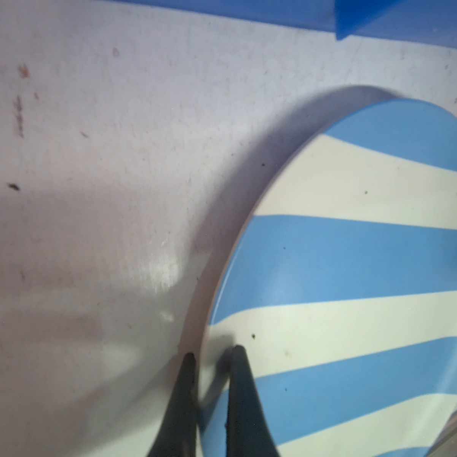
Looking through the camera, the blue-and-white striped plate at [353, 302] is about 0.12 m away.
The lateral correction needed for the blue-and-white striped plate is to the right.
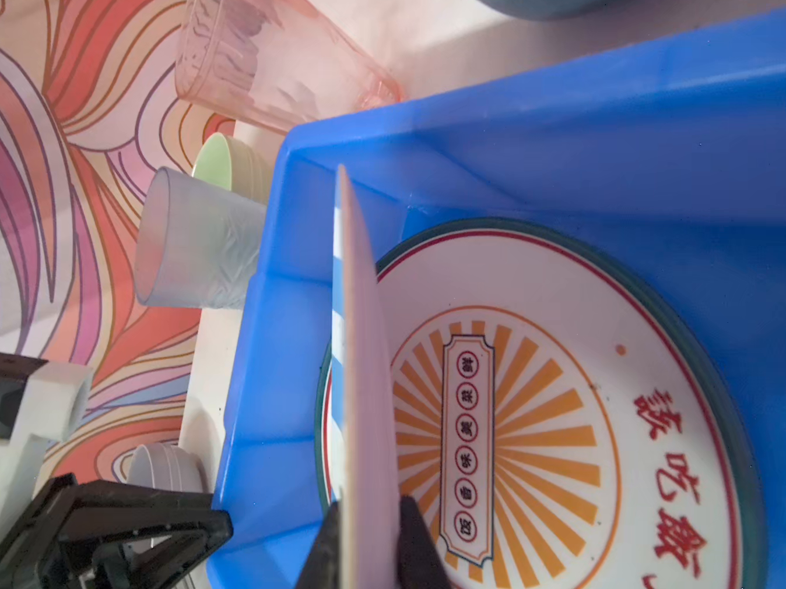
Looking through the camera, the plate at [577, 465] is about 0.15 m away.
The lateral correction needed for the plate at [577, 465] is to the right.
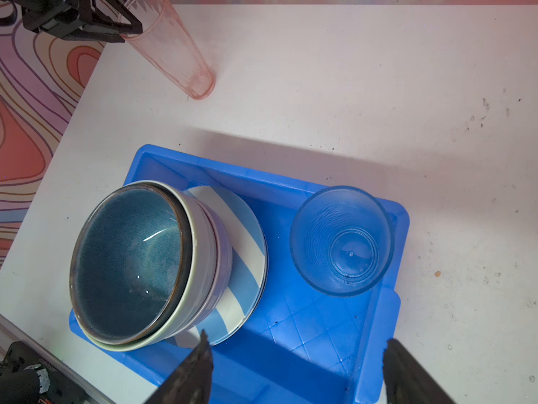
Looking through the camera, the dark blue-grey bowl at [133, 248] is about 0.29 m away.
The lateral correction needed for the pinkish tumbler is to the left.
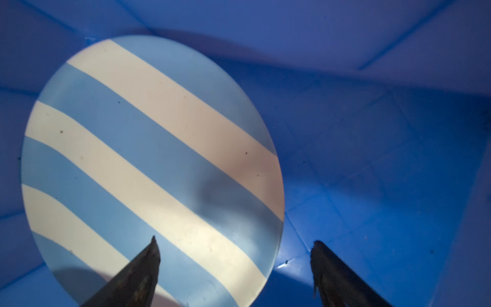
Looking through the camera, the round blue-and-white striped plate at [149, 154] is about 0.12 m away.
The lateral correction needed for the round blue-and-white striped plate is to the left.
